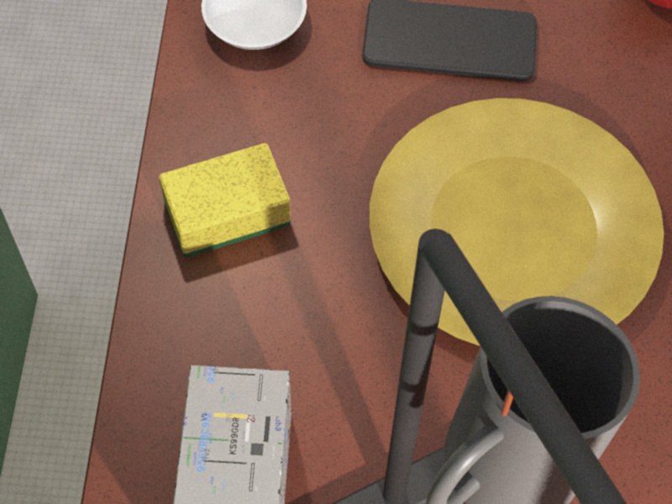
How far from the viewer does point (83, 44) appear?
2.200 meters

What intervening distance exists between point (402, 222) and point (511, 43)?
20.3 centimetres

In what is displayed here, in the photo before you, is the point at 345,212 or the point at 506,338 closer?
the point at 506,338

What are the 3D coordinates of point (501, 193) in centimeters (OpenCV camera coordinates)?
(13.2, -4.7, 101.0)

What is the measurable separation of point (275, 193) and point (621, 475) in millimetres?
328

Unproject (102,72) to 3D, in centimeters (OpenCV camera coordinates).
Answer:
(-40.0, -30.8, 217.2)

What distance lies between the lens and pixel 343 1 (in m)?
1.108

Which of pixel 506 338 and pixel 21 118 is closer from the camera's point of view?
pixel 506 338

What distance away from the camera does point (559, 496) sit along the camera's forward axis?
64.0cm

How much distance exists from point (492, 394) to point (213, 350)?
0.397 m

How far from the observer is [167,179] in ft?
3.188

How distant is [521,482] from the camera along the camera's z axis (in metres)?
0.621

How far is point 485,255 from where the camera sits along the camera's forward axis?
3.225ft

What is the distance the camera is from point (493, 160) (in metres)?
1.025

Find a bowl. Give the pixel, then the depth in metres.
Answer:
[254,21], 1.091 metres

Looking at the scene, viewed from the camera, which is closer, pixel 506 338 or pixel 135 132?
pixel 506 338

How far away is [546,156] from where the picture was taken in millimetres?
1026

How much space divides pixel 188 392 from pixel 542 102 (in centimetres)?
40.9

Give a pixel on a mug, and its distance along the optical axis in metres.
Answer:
[579, 380], 0.659 metres
